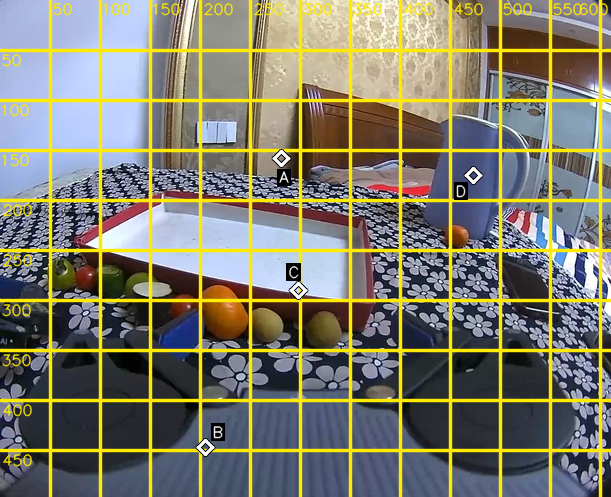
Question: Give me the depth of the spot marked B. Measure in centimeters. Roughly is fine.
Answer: 4 cm

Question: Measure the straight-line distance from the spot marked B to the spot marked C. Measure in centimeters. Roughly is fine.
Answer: 24 cm

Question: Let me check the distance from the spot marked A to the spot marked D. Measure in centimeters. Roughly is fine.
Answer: 103 cm

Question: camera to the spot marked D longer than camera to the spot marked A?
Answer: No

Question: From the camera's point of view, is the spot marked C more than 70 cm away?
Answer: No

